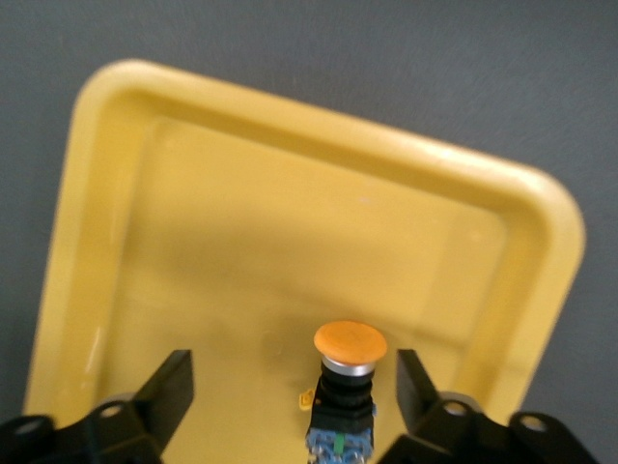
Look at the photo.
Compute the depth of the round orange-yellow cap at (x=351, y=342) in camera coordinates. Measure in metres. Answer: Approximately 0.195 metres.
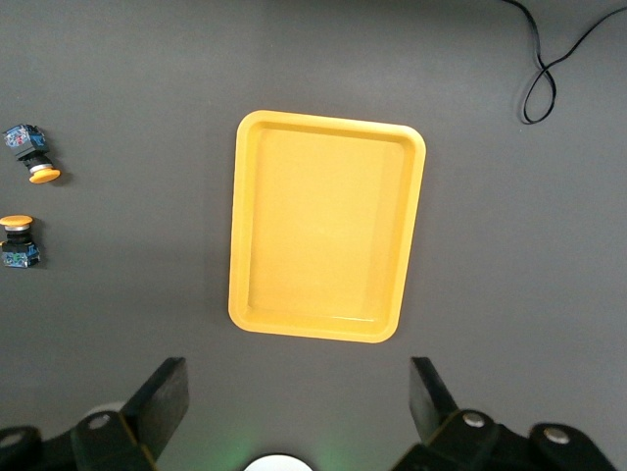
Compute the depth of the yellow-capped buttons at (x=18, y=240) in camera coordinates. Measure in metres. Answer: Approximately 0.571 metres.
